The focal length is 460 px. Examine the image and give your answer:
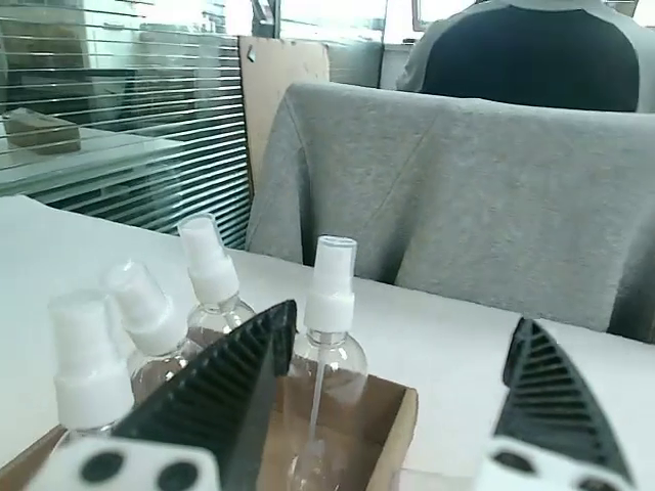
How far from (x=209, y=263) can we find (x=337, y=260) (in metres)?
0.065

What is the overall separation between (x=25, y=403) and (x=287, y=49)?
0.896m

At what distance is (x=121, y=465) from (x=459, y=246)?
37.4cm

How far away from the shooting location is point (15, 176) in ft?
2.534

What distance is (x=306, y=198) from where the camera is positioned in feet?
1.623

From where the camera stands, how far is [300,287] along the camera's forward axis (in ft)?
1.521

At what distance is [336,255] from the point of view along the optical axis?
0.196 m

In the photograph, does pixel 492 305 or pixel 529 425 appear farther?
pixel 492 305

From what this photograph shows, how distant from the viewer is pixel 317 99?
44.3cm

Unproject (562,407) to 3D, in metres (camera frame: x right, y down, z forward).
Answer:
(0.041, 0.030, 0.085)

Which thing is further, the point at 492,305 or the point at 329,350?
the point at 492,305

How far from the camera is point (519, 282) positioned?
404mm

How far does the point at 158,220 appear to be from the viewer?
103.6 cm

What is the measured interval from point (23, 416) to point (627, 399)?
1.354 ft

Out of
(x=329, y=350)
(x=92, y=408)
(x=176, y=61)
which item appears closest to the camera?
(x=92, y=408)

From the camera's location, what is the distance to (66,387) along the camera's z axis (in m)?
0.153

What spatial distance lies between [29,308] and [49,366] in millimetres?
98

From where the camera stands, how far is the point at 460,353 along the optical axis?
0.369m

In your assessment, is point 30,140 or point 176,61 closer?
point 30,140

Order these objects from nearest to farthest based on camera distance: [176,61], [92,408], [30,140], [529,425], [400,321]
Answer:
[529,425]
[92,408]
[400,321]
[30,140]
[176,61]

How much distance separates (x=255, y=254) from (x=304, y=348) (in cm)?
32.8

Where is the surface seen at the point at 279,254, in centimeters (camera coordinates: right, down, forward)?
(-6.5, 0.9, 51.6)

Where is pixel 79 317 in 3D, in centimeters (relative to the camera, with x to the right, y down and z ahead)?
(-8.5, 2.4, 15.3)
